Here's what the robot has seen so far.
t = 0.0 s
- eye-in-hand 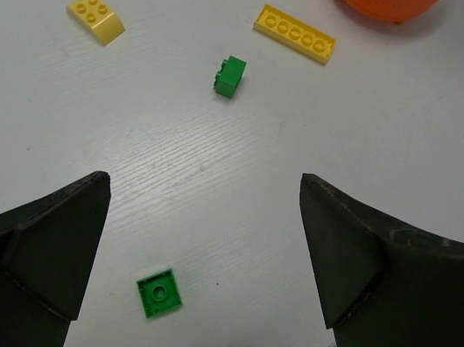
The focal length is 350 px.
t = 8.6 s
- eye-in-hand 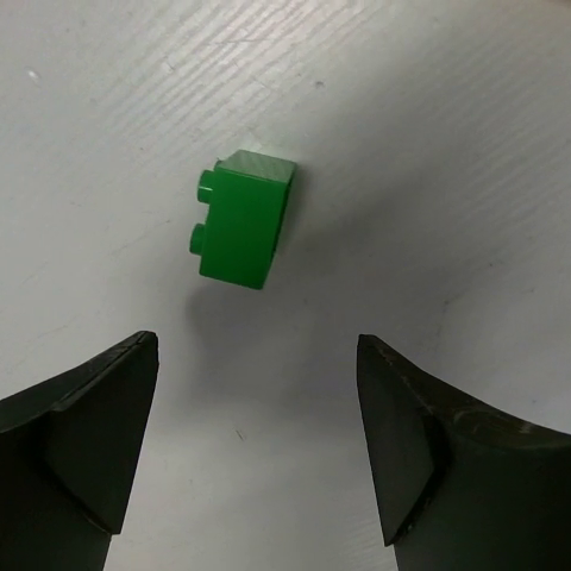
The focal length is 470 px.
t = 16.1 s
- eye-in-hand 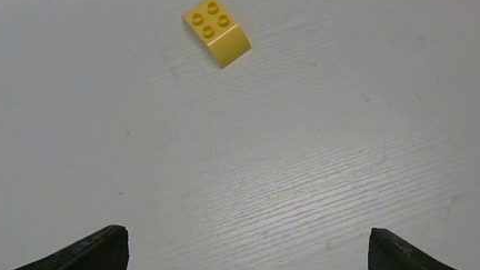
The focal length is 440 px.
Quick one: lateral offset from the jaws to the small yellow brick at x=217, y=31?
3.3 centimeters to the left
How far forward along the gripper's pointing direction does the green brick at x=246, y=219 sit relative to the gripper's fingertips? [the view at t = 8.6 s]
1.2 centimeters
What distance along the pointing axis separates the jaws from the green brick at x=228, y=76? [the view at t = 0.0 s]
19.2 centimeters
